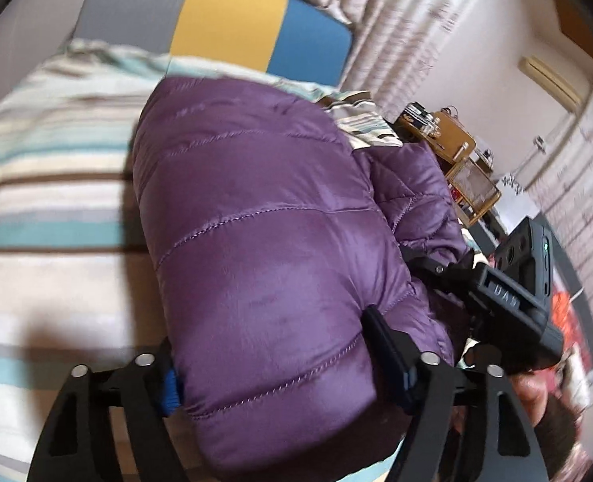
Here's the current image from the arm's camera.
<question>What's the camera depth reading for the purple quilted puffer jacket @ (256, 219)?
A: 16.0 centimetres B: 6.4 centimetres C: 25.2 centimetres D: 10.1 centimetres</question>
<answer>D</answer>
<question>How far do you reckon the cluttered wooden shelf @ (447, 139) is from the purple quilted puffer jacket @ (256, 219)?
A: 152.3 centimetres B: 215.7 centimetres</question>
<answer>B</answer>
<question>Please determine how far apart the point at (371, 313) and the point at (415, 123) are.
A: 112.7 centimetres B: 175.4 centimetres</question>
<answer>B</answer>
